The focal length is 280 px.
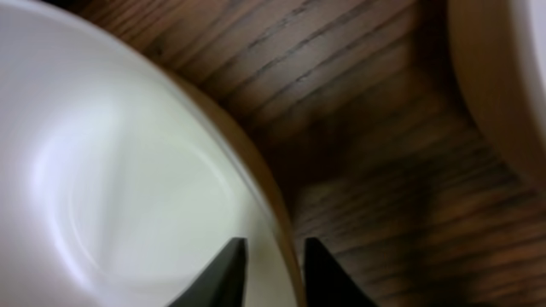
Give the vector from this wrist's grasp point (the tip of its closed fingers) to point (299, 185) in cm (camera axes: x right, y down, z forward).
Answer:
(1.3, -2.0, 2.8)

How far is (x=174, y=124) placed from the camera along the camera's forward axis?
4.59 inches

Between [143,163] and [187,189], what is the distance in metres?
0.023

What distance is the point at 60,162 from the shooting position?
5.17 inches

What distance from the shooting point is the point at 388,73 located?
107 millimetres

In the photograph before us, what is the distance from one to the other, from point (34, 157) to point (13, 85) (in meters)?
0.034

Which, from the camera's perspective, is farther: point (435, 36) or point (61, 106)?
point (61, 106)

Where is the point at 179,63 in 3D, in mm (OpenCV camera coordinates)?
(-40, -39, 122)

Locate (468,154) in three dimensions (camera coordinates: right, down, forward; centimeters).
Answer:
(7.8, 0.1, 10.8)

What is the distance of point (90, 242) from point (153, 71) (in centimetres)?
9.3

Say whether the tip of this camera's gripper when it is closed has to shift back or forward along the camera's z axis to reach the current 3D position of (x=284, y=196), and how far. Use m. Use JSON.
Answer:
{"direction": "forward", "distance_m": 0.030}

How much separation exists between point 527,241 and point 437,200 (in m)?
0.038

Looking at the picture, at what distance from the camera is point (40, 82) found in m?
0.118

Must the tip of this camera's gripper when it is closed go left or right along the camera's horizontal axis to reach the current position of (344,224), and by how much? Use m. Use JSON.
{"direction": "right", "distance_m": 0.033}

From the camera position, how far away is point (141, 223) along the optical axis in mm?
131

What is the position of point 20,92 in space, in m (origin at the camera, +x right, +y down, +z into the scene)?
(-0.109, -0.026, 0.119)

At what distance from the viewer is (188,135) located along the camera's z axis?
0.116 m

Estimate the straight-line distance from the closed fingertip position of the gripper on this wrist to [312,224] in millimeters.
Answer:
36

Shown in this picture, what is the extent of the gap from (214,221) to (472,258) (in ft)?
0.363

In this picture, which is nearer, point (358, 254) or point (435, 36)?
point (435, 36)

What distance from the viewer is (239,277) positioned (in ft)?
0.280

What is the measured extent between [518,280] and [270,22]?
147 millimetres

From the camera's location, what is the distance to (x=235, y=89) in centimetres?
12.0

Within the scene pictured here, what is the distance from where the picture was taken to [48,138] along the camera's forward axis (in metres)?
0.128
